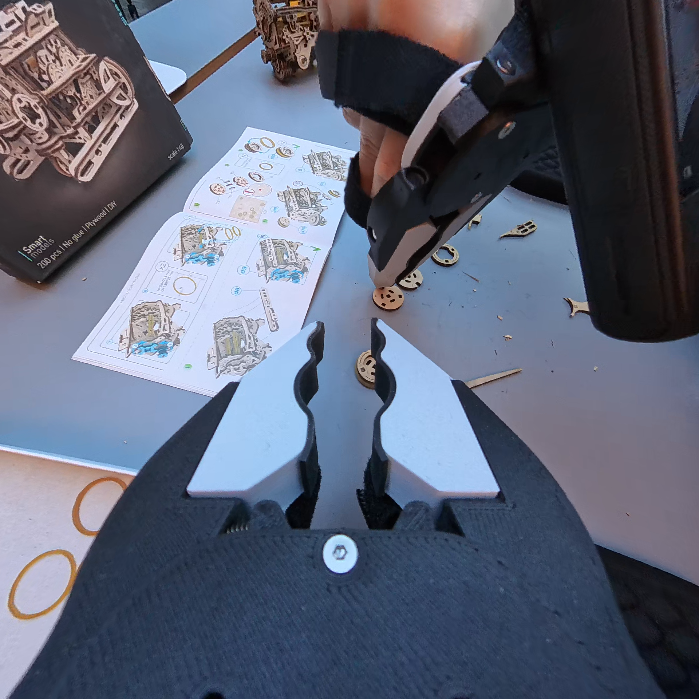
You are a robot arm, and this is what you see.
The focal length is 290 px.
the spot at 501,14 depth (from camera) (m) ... 0.102
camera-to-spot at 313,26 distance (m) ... 0.369
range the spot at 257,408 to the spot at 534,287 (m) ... 0.270
